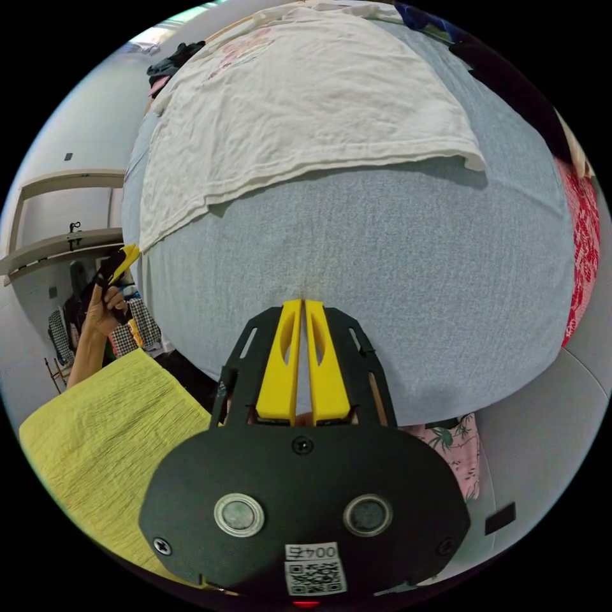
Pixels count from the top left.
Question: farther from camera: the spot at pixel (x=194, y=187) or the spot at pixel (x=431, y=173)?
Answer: The spot at pixel (x=194, y=187)

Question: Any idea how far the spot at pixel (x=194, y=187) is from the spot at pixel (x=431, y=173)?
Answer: Approximately 560 mm

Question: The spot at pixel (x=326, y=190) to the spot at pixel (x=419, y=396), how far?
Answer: Approximately 442 mm

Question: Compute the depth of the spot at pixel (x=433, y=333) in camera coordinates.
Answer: Approximately 266 mm

